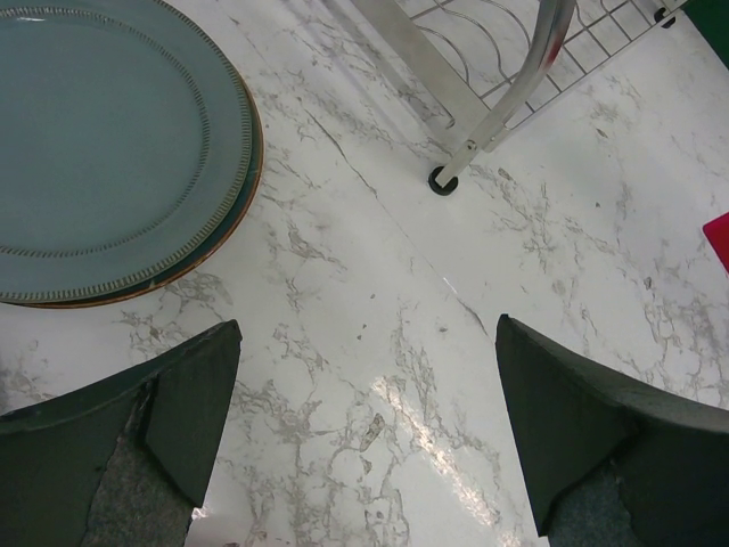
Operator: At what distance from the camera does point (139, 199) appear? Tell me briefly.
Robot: 27.5 cm or so.
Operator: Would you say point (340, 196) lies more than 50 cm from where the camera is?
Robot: No.
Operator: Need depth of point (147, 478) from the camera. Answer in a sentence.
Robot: The camera is 8.9 cm from point (147, 478).
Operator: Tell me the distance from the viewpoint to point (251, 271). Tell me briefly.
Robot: About 30.5 cm from the camera.
